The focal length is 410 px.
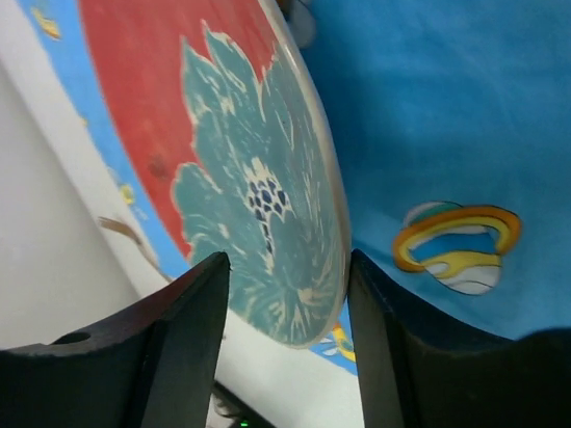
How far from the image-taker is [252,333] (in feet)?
1.202

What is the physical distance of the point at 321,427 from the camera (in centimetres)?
36.6

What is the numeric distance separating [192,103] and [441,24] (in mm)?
131

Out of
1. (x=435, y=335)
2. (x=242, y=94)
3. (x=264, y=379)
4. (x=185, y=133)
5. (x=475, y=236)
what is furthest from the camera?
(x=264, y=379)

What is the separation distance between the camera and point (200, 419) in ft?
0.307

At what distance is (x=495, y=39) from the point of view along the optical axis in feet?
0.311

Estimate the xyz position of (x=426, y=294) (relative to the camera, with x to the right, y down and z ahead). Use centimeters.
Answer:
(5.6, 3.2, 16.1)

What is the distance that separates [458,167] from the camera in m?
0.121

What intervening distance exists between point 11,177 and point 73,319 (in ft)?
0.791

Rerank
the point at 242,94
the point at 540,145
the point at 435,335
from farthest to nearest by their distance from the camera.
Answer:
the point at 242,94, the point at 540,145, the point at 435,335

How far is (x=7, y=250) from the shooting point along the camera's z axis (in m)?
0.599

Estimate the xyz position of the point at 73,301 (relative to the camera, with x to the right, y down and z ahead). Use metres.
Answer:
(-0.338, 0.140, 0.667)

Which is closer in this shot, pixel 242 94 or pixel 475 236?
pixel 475 236

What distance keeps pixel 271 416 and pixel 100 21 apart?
0.430 metres

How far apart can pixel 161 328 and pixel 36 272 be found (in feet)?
2.133

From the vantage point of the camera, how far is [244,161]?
0.605ft

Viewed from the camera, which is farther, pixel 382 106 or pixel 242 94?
pixel 242 94

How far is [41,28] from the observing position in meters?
0.349

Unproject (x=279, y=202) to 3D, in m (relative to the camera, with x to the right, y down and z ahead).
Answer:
(-0.002, -0.005, 0.174)

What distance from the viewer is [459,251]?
0.451ft

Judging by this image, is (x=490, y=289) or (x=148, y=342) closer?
(x=148, y=342)

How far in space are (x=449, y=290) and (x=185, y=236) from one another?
17.6 centimetres

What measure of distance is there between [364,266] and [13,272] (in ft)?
2.117
